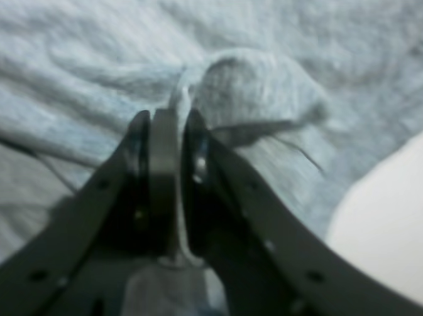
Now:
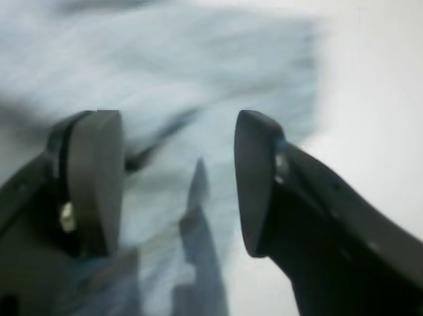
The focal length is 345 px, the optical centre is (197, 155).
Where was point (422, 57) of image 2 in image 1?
out of view
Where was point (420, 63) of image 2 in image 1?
out of view
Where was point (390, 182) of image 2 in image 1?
out of view
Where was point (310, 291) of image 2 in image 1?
on the gripper
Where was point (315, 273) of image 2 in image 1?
on the gripper
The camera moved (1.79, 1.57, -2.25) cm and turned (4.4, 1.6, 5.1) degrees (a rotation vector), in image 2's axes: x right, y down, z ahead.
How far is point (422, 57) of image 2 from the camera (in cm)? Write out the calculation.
In image 1: out of view, so can't triangulate
Depth by eye ≈ 22.7 cm
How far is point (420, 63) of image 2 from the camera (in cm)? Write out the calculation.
In image 1: out of view, so can't triangulate
Depth by eye ≈ 22.6 cm
